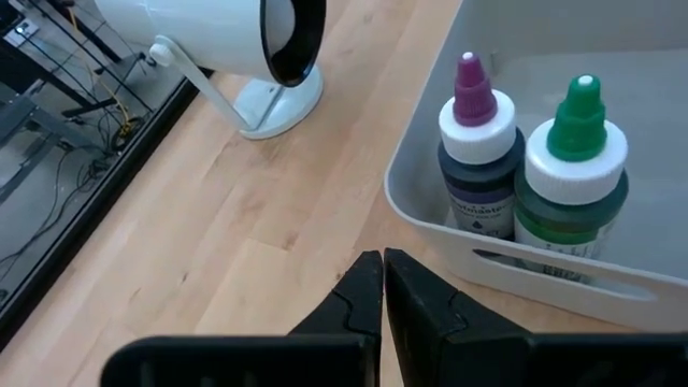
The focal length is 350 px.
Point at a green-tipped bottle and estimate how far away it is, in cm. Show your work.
Location: (572, 178)
Edge pixels: (527, 149), (628, 183)
Span in the image = sqrt((628 - 527)^2 + (183 - 149)^2) = 107 px
Physical span: about 3.4 cm
Distance from the camera = focal length * physical span / span in the image = 350 * 3.4 / 107 = 11.1 cm
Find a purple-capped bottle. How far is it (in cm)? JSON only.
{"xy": [481, 151], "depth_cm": 12.5}
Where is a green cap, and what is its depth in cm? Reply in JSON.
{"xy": [576, 138], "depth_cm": 10.0}
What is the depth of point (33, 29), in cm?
260.4
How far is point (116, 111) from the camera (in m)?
2.613
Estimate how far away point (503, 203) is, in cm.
14.3
